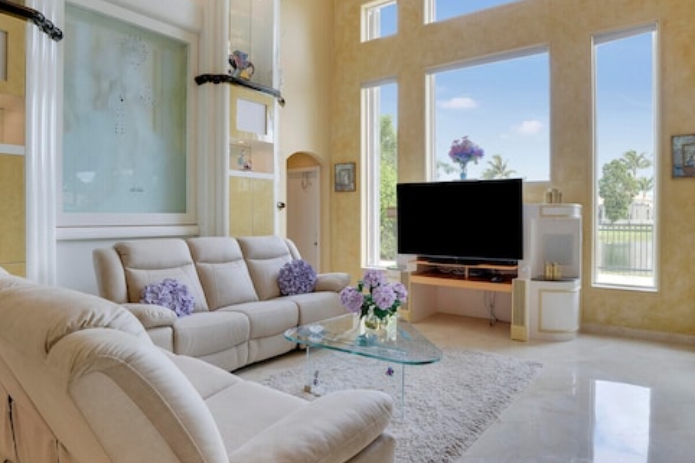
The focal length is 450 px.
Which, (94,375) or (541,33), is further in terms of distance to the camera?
(541,33)

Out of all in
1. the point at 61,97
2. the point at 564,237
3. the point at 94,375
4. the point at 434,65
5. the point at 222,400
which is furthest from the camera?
the point at 434,65

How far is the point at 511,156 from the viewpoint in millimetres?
5363

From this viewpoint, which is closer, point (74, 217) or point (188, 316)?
point (188, 316)

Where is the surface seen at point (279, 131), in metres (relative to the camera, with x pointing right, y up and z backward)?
(-0.90, 1.33, -6.05)

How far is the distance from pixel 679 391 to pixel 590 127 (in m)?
2.84

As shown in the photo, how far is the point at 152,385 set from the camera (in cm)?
96

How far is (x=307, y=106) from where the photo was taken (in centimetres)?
661

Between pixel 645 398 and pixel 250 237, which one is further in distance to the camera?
pixel 250 237

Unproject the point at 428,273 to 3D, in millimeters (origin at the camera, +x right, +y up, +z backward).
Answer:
(989, -504, -5379)

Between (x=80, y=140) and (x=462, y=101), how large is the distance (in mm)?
4317

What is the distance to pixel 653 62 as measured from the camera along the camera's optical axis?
4.50m

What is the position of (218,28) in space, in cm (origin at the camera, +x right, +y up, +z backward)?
(-138, 218, -491)

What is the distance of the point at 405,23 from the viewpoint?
618 centimetres

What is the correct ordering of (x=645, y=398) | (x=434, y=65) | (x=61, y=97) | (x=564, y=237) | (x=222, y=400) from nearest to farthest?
(x=222, y=400) < (x=645, y=398) < (x=61, y=97) < (x=564, y=237) < (x=434, y=65)

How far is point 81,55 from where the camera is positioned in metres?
4.21

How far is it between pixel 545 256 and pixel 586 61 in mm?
2175

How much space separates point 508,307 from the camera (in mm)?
5273

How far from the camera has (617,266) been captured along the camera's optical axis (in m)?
4.73

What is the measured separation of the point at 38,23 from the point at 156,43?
1.33m

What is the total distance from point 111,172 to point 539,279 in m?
4.40

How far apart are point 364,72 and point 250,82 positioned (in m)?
2.11

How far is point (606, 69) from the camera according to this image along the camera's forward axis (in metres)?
4.79
